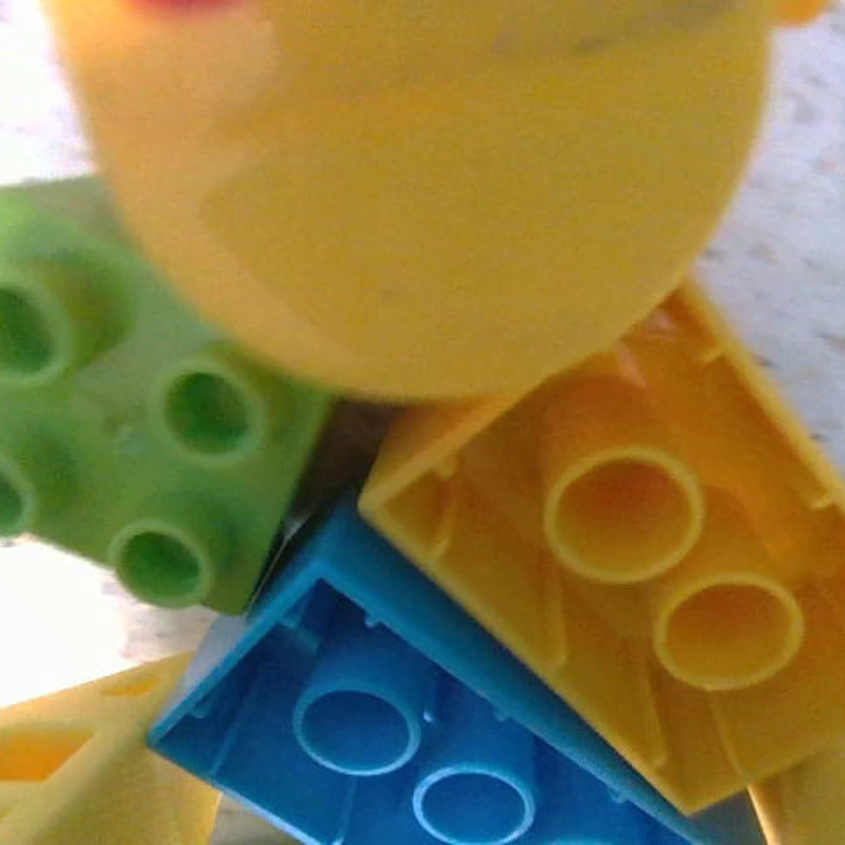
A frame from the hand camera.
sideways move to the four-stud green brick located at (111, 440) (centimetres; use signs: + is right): -3.2
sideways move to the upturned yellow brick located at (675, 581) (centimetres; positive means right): 1.6
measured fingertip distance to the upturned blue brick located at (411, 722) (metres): 0.030
